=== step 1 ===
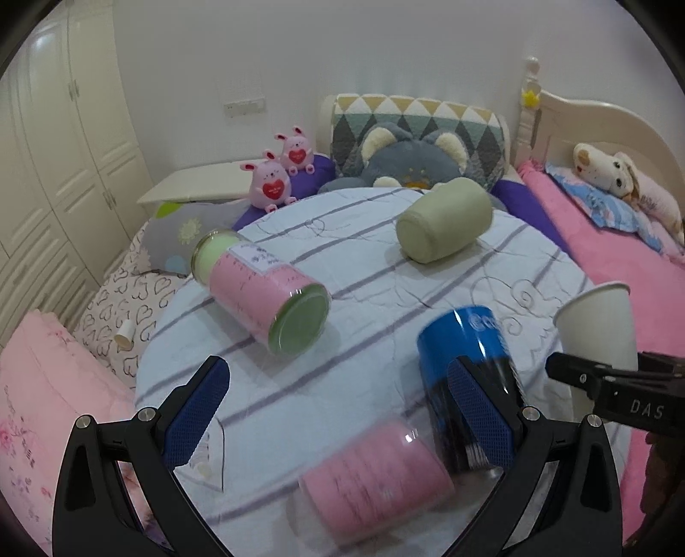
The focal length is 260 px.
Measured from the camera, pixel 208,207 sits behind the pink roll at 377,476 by 857 mm.
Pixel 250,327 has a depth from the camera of 186 mm.
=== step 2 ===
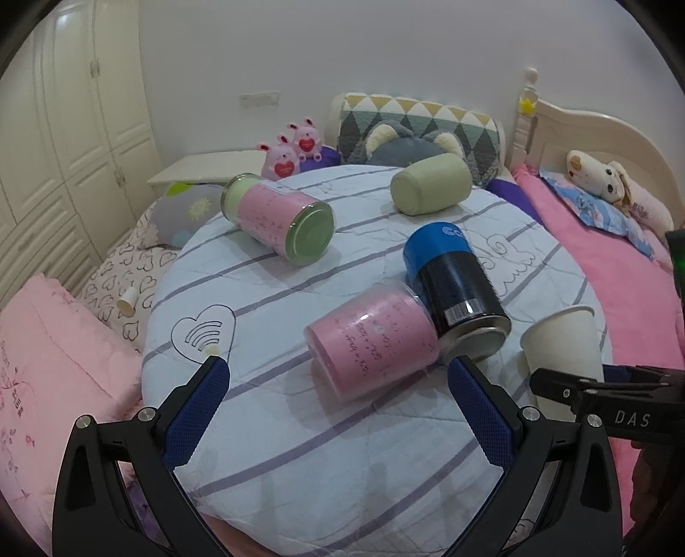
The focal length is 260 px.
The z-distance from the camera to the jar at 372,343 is 142 mm.
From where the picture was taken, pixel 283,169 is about 660 mm away.
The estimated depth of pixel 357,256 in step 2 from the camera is 271 mm.
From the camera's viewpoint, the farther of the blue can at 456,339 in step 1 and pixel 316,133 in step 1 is pixel 316,133 in step 1.
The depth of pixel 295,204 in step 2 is 228 mm.
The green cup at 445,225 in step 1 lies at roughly 244 mm from the camera.
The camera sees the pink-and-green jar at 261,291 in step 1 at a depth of 180 mm.
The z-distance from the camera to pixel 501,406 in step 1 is 67 mm.
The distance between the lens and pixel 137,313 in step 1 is 799 mm.
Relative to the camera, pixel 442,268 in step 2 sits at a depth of 182 mm.
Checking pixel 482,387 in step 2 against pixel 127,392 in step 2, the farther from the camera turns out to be pixel 127,392 in step 2.
